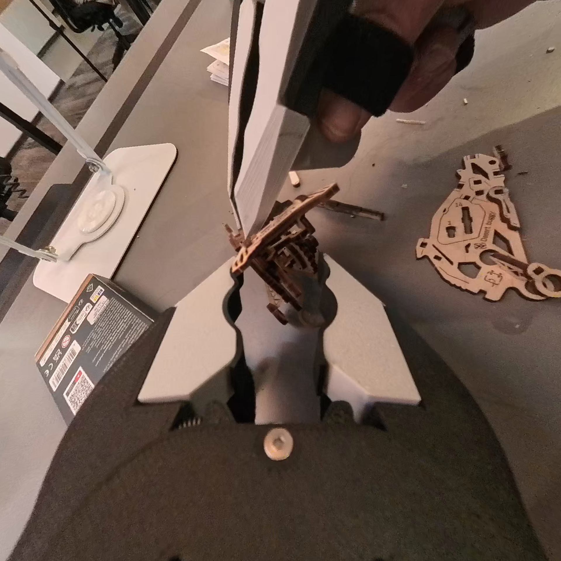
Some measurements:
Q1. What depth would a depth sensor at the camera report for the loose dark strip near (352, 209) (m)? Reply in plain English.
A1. In camera coordinates, the loose dark strip near (352, 209) has a depth of 0.168 metres.

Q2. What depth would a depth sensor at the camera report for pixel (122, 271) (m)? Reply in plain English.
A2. In camera coordinates, pixel (122, 271) has a depth of 0.252 metres.

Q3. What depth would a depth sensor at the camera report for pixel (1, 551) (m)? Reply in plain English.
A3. In camera coordinates, pixel (1, 551) has a depth of 0.184 metres.

